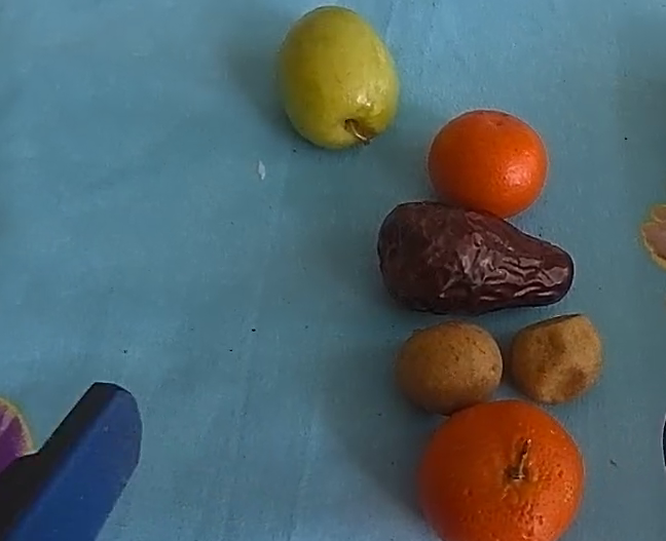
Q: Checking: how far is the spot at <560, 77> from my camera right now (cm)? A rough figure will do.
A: 22
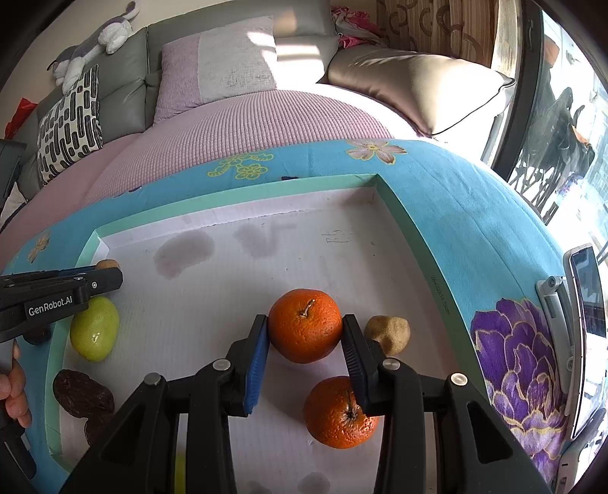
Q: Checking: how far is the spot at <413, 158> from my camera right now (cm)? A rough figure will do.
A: 26
